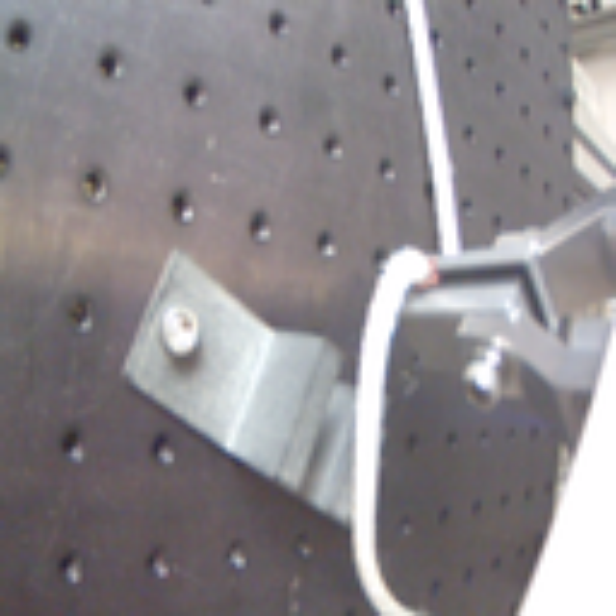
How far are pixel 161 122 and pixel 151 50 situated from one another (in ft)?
0.050

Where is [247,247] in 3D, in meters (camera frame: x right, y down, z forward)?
(-0.018, -0.013, 0.141)

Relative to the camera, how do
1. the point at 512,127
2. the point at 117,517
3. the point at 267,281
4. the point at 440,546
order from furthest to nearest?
the point at 512,127 → the point at 440,546 → the point at 267,281 → the point at 117,517

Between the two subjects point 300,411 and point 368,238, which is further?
point 368,238

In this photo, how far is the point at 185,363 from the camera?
0.128 m

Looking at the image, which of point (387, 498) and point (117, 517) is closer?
point (117, 517)

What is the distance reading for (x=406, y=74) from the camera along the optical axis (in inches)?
7.07

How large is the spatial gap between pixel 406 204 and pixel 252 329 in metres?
0.072

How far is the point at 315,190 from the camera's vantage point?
15.5cm

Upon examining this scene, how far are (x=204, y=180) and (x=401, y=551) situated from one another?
124 mm

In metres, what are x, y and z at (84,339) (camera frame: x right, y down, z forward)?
(-0.055, 0.005, 0.114)

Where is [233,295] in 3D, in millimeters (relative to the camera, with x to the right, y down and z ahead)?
(-22, -3, 139)

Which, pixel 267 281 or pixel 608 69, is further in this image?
pixel 608 69

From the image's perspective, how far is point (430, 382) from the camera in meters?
0.190

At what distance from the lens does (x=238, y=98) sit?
13.8cm

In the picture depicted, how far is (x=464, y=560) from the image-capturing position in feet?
0.683

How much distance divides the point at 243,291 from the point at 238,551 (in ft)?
0.191

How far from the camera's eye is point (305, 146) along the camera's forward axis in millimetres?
153

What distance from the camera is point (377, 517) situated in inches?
6.85

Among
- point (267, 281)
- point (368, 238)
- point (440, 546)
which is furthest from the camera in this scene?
point (440, 546)

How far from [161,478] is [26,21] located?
94 millimetres

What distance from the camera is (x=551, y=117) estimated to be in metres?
0.252

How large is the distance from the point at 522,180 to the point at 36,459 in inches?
8.76
